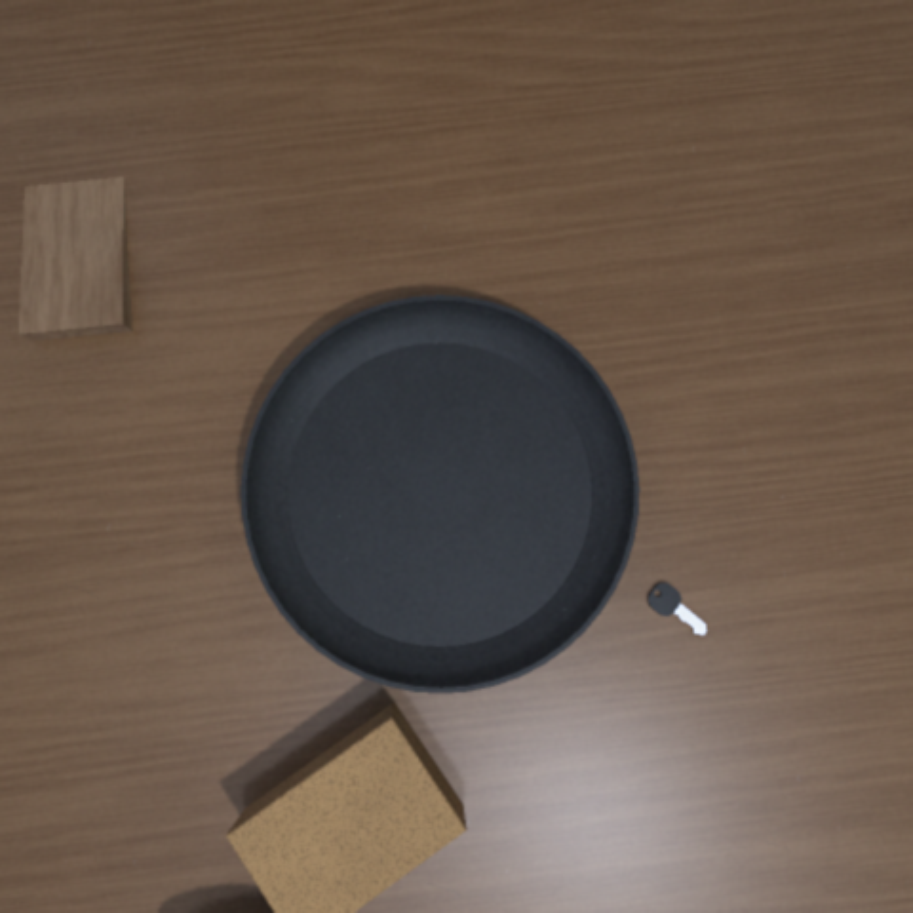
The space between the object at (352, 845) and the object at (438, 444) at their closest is 0.5 in.
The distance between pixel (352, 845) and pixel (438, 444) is 9.0 in.
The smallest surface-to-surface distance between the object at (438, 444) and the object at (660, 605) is 1.2 in.
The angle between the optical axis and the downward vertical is 7 deg.
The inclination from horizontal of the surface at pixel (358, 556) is 0 deg.
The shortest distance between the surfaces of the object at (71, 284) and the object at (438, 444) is 4.0 in.
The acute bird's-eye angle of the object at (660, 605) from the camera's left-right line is 40 deg.
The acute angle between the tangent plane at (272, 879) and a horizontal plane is 0 deg.
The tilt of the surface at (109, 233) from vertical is 81 deg.
